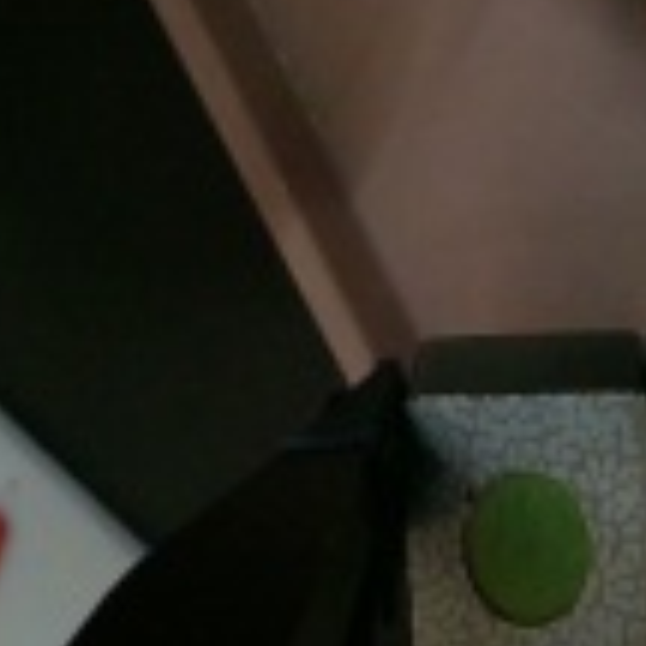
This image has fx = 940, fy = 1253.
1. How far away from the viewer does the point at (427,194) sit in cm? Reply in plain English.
Close to 17.9 cm.
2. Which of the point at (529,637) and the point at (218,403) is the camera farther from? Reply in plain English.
The more distant is the point at (218,403).
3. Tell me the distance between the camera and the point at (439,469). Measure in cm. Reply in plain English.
Approximately 13.3 cm.
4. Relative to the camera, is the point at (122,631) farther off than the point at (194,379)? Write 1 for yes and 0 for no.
0
